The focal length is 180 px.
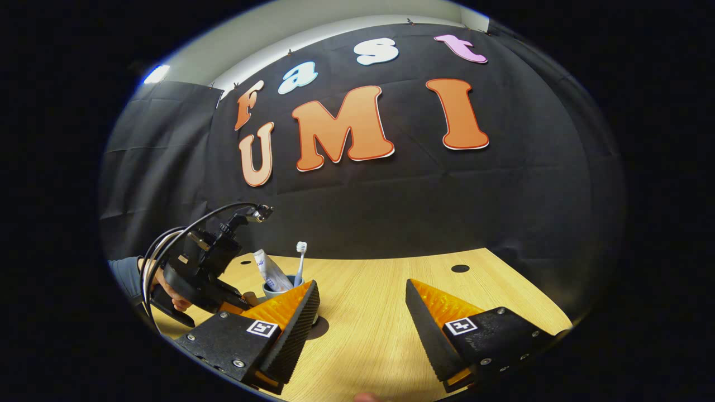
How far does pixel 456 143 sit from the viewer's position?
448 mm

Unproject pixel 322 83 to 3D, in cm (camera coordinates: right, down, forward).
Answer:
(-15.0, -56.1, 54.5)

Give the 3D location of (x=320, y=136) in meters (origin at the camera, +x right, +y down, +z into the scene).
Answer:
(-0.137, -0.283, 0.582)

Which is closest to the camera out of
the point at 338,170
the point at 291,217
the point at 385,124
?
the point at 385,124

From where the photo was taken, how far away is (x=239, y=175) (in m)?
0.770

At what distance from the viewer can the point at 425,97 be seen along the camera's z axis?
44.4cm

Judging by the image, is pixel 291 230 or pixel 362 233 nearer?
pixel 362 233

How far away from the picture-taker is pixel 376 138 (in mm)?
523

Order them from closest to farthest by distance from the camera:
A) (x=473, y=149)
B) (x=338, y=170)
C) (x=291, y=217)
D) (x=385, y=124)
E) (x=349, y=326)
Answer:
(x=349, y=326)
(x=473, y=149)
(x=385, y=124)
(x=338, y=170)
(x=291, y=217)

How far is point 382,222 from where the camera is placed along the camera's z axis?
574mm

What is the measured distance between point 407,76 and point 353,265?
2.510 ft

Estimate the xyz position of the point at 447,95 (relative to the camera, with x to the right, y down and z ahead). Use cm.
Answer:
(28.1, -40.7, 41.6)

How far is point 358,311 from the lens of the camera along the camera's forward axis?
11.74 inches

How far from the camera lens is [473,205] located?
46.8cm

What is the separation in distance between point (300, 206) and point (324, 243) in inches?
7.32

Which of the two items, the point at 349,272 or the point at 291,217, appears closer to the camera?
the point at 349,272

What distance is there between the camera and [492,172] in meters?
0.426

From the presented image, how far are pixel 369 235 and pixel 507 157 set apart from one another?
0.551 meters

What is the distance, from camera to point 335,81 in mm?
526

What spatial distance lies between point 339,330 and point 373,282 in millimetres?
200

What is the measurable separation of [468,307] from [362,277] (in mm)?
419

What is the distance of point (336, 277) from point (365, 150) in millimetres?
448

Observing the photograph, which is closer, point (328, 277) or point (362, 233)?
point (328, 277)
